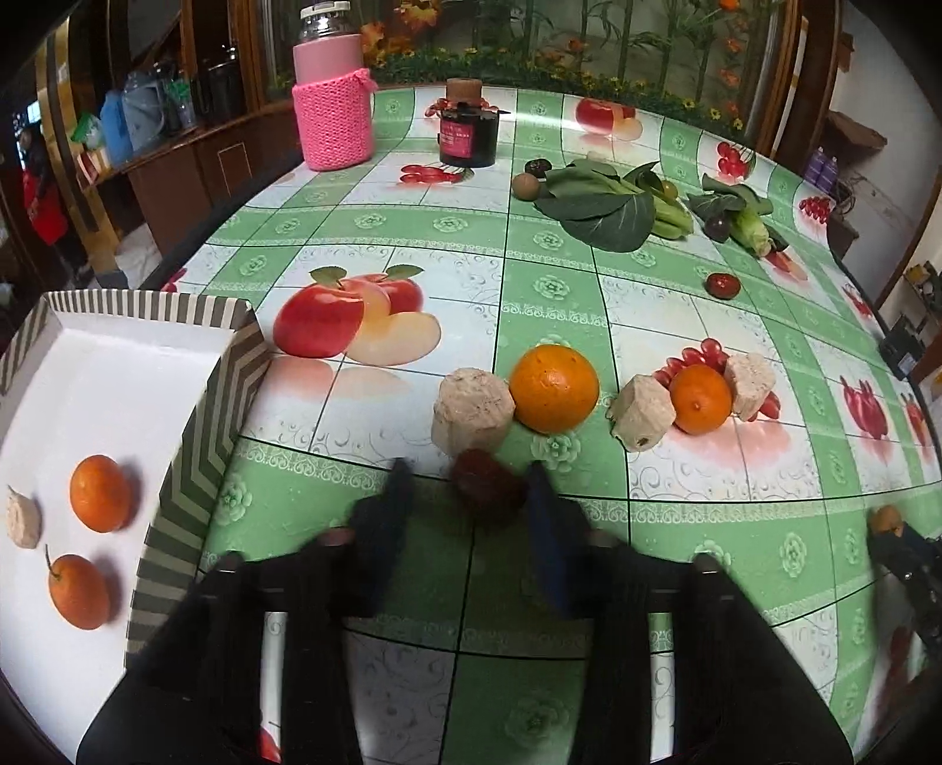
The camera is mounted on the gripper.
In order to be centred horizontally, the pale chunk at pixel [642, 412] would have to be shifted to the left.
Relative to the orange at pixel [554, 386], the pale chunk at pixel [642, 412] is, in the camera's directions, 3.6 centimetres right, 1.0 centimetres down and 0.1 centimetres forward.
